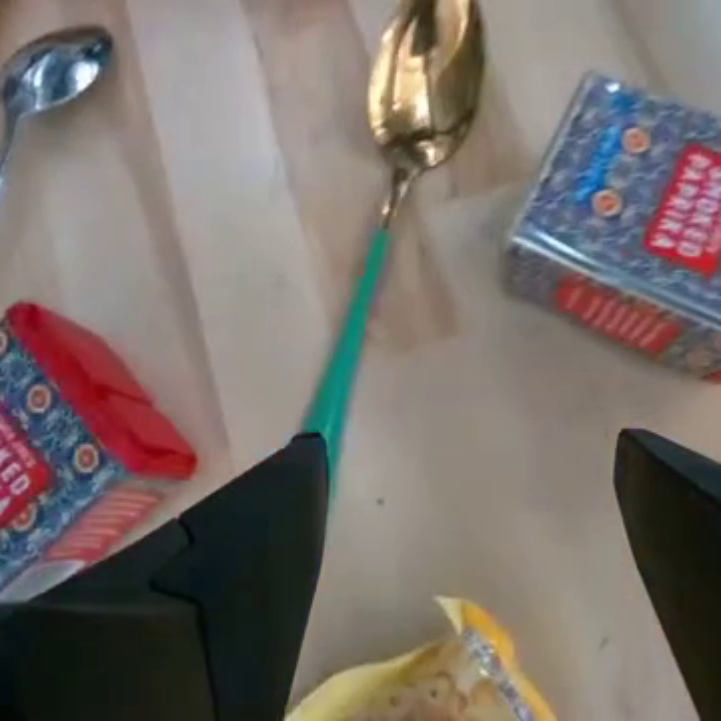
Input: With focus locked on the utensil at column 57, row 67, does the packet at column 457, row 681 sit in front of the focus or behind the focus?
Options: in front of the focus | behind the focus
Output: in front of the focus
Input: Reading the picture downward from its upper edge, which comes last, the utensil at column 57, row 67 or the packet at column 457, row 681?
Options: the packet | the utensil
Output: the packet
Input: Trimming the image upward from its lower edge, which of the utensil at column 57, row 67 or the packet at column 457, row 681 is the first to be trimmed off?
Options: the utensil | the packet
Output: the packet
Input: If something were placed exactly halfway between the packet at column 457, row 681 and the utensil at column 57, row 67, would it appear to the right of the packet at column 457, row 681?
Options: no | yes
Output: no
